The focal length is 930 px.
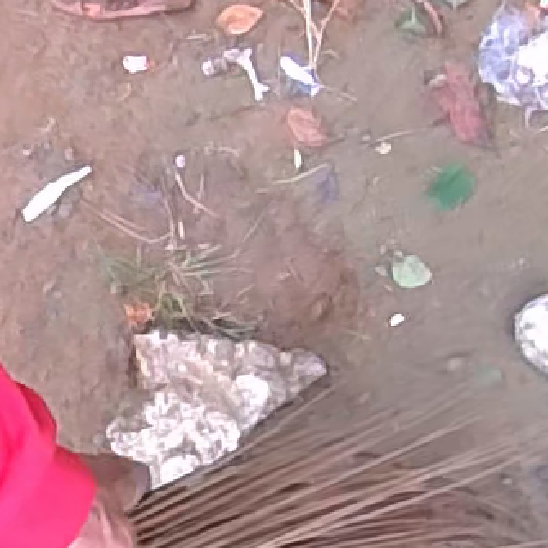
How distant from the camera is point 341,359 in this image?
97.4 centimetres

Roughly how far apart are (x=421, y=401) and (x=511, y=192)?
0.250 m

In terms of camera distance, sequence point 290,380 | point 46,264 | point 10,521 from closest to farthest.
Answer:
point 10,521
point 290,380
point 46,264

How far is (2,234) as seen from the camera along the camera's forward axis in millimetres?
1011

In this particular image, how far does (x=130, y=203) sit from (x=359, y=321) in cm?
28.0

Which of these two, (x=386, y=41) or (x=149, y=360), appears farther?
(x=386, y=41)

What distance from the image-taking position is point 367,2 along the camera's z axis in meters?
1.055

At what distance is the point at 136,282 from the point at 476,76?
17.31 inches

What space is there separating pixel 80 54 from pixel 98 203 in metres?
0.181

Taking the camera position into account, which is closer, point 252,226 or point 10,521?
point 10,521

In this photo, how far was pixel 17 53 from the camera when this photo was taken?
105.6 cm

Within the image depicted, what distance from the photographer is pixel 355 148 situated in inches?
40.36

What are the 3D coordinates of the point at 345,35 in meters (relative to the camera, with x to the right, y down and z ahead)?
(0.082, -0.272, 1.048)

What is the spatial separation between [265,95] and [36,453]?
2.383 ft

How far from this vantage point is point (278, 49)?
3.430ft

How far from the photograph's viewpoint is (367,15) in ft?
3.459

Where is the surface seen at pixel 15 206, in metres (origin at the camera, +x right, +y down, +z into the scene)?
(-0.283, -0.074, 1.013)

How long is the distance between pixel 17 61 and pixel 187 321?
0.367m

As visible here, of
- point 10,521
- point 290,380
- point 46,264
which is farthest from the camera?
point 46,264

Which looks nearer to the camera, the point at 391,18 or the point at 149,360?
the point at 149,360

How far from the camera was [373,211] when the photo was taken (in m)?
1.007

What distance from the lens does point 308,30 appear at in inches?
41.07

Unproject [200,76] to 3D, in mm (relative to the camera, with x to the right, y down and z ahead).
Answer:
(-84, -225, 1048)
